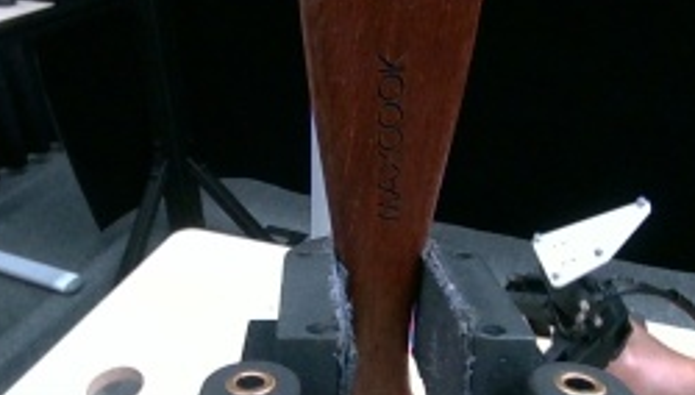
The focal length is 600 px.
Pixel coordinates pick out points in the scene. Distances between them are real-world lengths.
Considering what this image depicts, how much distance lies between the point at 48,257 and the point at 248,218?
0.708m

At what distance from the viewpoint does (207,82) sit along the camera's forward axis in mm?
1543

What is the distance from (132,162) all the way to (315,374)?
69.55 inches

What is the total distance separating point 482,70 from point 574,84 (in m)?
0.196

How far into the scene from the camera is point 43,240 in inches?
76.90

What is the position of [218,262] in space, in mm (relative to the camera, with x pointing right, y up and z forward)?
(-147, -74, 673)

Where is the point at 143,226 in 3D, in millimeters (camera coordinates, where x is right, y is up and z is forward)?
(-552, -79, 1598)

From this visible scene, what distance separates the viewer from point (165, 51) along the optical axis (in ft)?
4.536

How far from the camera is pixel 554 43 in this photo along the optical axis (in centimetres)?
130.8

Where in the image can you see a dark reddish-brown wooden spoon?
(390, 126)

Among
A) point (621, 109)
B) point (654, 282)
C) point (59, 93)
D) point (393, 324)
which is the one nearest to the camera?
point (393, 324)

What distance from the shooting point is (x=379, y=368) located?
0.105 metres

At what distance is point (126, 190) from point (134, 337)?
1262 mm

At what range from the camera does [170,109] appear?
1.463 meters

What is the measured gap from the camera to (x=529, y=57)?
1.338 metres

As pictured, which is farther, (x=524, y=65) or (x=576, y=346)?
(x=524, y=65)

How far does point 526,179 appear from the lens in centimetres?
147.0

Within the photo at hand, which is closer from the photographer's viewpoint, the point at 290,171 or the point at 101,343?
the point at 101,343
